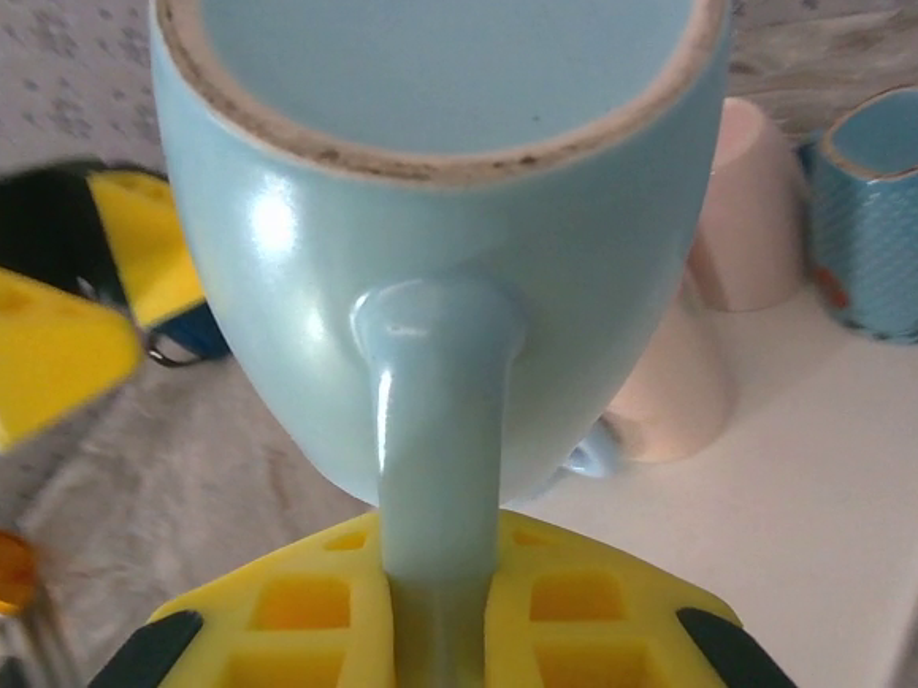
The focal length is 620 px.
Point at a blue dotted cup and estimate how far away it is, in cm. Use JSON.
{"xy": [875, 157], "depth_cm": 25.2}
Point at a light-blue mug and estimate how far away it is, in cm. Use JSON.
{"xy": [438, 137], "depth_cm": 5.7}
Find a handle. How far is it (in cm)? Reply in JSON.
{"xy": [441, 340], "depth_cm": 5.9}
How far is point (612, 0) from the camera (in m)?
0.065
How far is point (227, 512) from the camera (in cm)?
50.5
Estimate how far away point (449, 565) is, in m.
0.067
